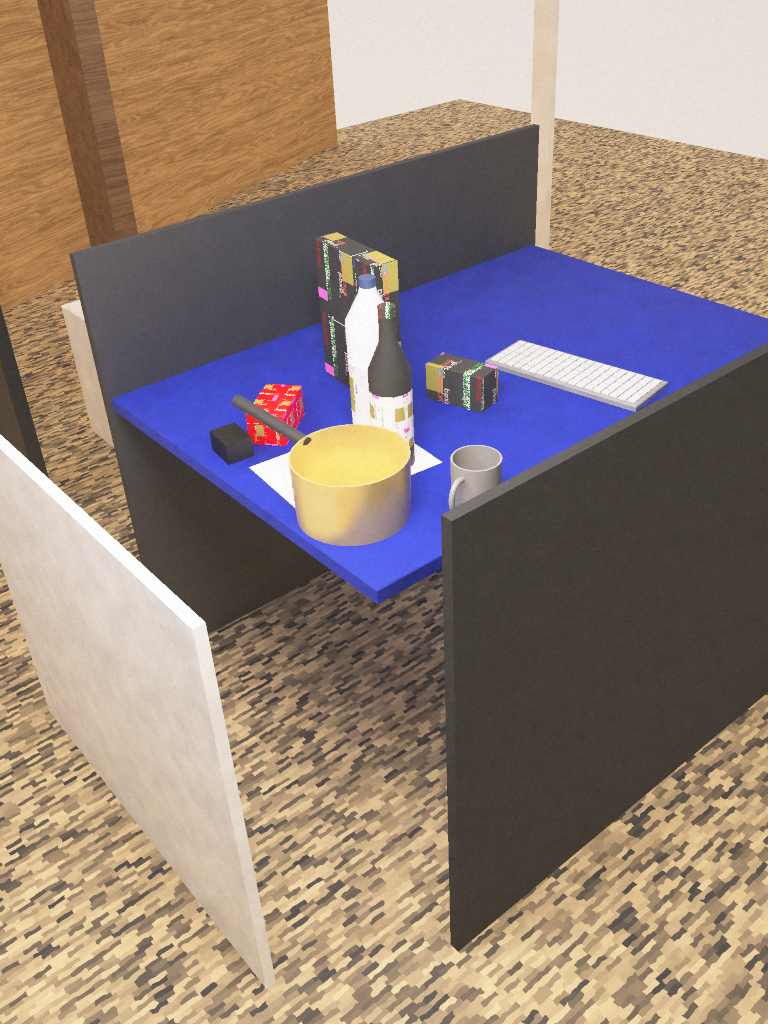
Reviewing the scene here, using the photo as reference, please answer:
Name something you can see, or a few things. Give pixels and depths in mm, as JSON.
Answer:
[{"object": "mug", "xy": [472, 479], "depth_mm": 1608}, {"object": "pot", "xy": [345, 466], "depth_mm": 1757}]

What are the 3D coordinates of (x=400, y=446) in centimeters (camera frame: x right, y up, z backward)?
(2.8, 11.0, -168.2)

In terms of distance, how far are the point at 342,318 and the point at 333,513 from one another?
0.569 m

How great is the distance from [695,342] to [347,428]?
2.963 feet

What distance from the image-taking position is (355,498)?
1.565m

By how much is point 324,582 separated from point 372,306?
1114 millimetres

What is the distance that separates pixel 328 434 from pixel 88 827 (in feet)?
3.291

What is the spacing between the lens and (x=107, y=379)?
2.073 meters

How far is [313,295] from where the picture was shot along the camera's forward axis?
232.9 cm

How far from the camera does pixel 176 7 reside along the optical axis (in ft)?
16.316

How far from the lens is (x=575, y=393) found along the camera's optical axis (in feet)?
6.592

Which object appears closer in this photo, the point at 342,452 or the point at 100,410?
the point at 342,452

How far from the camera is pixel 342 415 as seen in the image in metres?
1.987

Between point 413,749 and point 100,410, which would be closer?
point 413,749

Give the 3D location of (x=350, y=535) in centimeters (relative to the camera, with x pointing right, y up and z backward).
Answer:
(-5.4, -3.8, -160.6)

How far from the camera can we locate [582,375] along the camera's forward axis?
6.697 feet

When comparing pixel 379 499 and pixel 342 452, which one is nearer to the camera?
pixel 379 499

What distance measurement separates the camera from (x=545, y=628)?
1531mm
